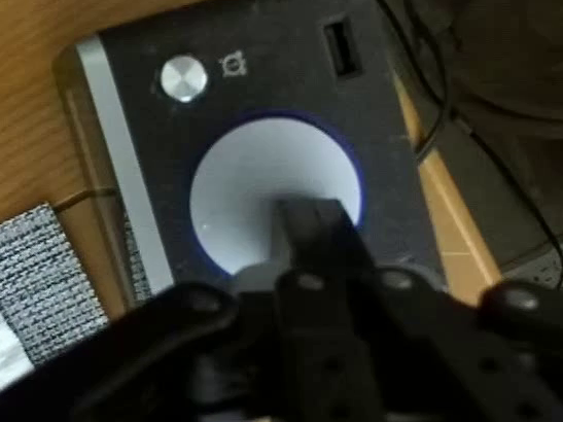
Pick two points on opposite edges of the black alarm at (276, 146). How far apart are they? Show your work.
True size: about 6.6 cm
Edge pixels: (121, 193), (401, 110)
Size in pixels = sqrt((401 - 121)^2 + (193 - 110)^2) = 292 px
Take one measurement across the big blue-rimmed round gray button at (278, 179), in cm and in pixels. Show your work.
True size: about 3.8 cm
Edge pixels: (191, 222), (343, 149)
Size in pixels = sqrt((343 - 191)^2 + (222 - 149)^2) = 169 px
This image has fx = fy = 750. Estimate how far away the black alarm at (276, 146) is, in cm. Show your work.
Distance = focal length * true size / size in pixels = 750 * 6.6 / 292 = 17.0 cm
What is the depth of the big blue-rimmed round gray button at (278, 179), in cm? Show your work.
Distance = focal length * true size / size in pixels = 750 * 3.8 / 169 = 16.9 cm
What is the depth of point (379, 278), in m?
0.13
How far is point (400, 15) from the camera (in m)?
0.85
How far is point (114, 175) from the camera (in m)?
0.17
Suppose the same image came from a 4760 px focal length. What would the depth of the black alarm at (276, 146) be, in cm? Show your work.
Distance = focal length * true size / size in pixels = 4760 * 6.6 / 292 = 107.6 cm
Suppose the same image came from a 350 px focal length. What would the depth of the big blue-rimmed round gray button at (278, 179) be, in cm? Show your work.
Distance = focal length * true size / size in pixels = 350 * 3.8 / 169 = 7.9 cm
